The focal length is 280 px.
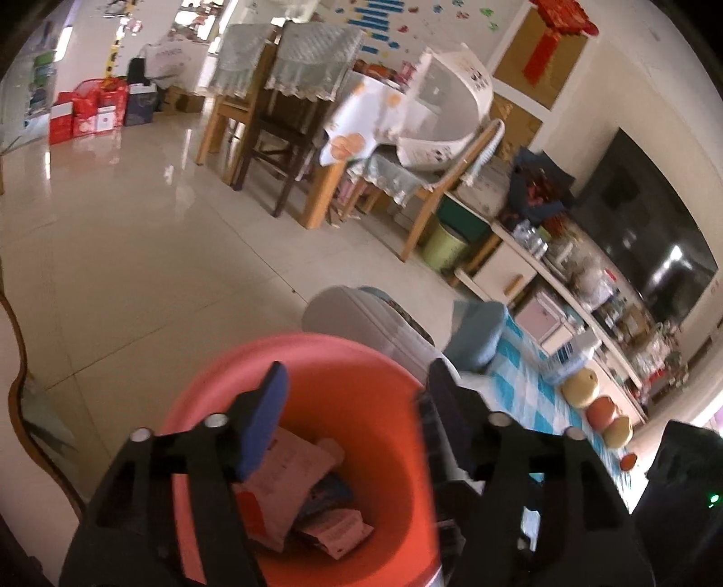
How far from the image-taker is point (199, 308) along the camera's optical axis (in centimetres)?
76.4

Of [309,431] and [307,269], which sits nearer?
[309,431]

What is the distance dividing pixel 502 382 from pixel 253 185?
5.082 feet

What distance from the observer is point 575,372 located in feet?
1.259

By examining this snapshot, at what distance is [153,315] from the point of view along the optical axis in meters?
0.665

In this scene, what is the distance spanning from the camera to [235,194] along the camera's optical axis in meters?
1.299

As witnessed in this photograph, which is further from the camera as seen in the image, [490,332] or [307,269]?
[307,269]

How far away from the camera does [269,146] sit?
4.297 ft

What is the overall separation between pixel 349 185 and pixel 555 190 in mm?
1146

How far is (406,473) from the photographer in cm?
21.8

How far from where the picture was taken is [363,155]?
107.4cm

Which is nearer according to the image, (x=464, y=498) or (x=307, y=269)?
(x=464, y=498)

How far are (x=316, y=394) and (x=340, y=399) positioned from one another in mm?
23

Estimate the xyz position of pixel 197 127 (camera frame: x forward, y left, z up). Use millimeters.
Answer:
(1876, 1453, 1529)

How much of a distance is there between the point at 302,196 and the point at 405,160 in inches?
25.87

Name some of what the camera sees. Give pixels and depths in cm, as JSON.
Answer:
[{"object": "orange-pink bucket", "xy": [316, 348], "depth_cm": 21.1}]

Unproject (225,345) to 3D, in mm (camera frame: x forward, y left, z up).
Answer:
(723, 376, -144)

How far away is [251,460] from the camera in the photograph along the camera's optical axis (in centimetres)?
6.6
